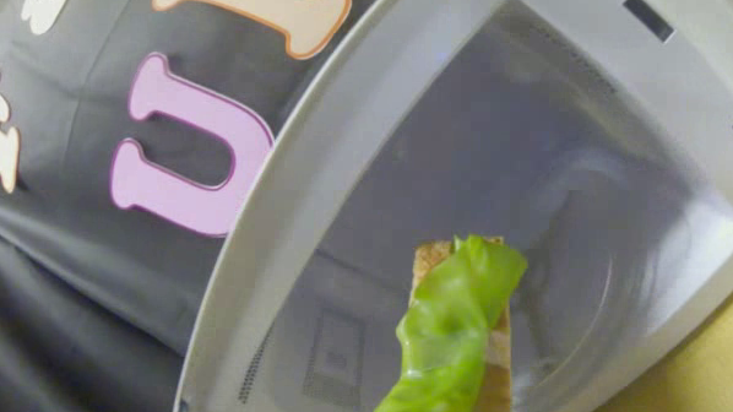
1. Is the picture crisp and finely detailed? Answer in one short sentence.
No, it looks rather soft and a bit blurry.
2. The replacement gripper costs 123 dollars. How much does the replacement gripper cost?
123 dollars
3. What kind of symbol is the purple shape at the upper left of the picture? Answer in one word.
Letter
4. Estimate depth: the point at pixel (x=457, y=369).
9.0 cm
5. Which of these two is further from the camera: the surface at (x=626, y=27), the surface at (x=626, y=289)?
The surface at (x=626, y=289)
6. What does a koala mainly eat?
Eucalyptus leaves
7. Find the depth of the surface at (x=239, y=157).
56.7 cm
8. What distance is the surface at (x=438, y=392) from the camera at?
8.5 cm
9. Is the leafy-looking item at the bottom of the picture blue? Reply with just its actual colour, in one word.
Green
